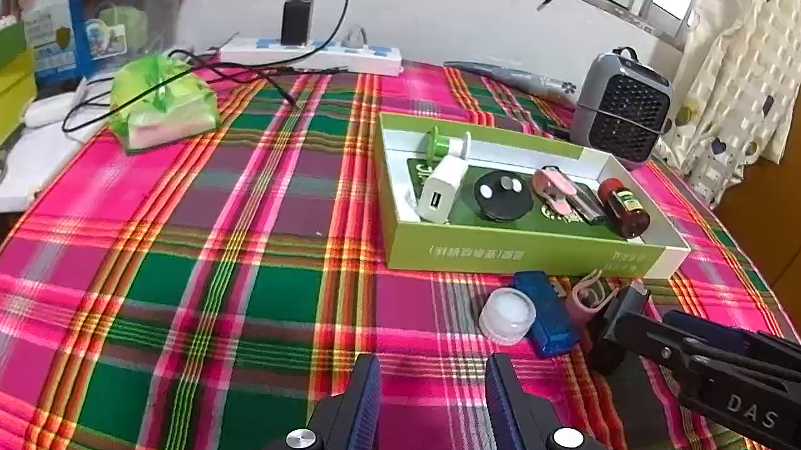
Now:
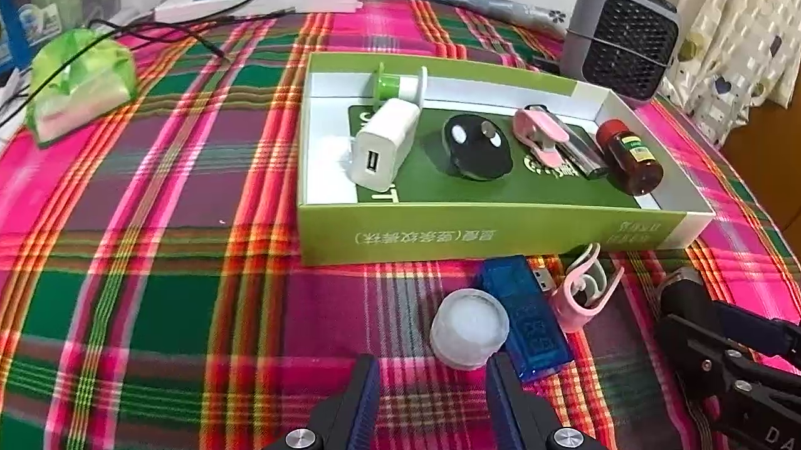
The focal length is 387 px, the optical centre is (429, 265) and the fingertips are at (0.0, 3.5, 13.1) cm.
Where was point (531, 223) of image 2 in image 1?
[550, 248]
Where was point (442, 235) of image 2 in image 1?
[488, 252]
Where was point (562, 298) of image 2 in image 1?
[571, 301]
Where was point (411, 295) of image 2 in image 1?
[464, 293]
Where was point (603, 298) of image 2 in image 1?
[602, 303]
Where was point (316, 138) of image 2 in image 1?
[393, 180]
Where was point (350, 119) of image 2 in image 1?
[409, 169]
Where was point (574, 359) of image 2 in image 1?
[580, 343]
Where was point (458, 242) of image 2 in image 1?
[498, 259]
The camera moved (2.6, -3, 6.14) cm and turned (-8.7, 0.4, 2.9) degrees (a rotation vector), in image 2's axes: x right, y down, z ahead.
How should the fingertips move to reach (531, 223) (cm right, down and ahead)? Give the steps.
Match in image 1: (550, 248)
Lens distortion: small
Corrected for the turn = (550, 248) rotated by (8.7, -0.4, -2.9) degrees = (547, 182)
Disparity in y = 182 - 223 = -41 px
Pixels from centre = 182 - 265 = -83 px
Depth = (focal length * move down - pixels from centre * move ahead) / disparity = (387 * (-3) - (-83) * 6.14) / (-41) = (-1161 - (-509.62)) / (-41) = -651.38 / (-41) = 15.9 cm
Right of the camera = (x - centre x) * depth / focal length = (531 - 429) * 15.9 / 387 = 4.2 cm
Down from the camera = (y - centre y) * depth / focal length = (223 - 265) * 15.9 / 387 = -1.7 cm
From the fingertips = (right, down, depth) - fingertips = (4.2, -1.7, 15.9) - (0.0, 3.5, 13.1) = (4.2, -5.2, 2.8) cm
Would closing now pinch that exact spot? no
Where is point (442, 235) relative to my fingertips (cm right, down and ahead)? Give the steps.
Match in image 1: (488, 252)
Lens distortion: small
Corrected for the turn = (488, 252) rotated by (8.7, -0.4, -2.9) degrees = (484, 189)
Disparity in y = 189 - 235 = -46 px
Pixels from centre = 189 - 265 = -76 px
Depth = (focal length * move down - pixels from centre * move ahead) / disparity = (387 * (-3) - (-76) * 6.14) / (-46) = (-1161 - (-466.64)) / (-46) = -694.36 / (-46) = 15.1 cm
Right of the camera = (x - centre x) * depth / focal length = (442 - 429) * 15.1 / 387 = 0.5 cm
Down from the camera = (y - centre y) * depth / focal length = (235 - 265) * 15.1 / 387 = -1.2 cm
From the fingertips = (right, down, depth) - fingertips = (0.5, -1.2, 15.1) - (0.0, 3.5, 13.1) = (0.5, -4.7, 2.0) cm
Would closing now pinch that exact spot? no
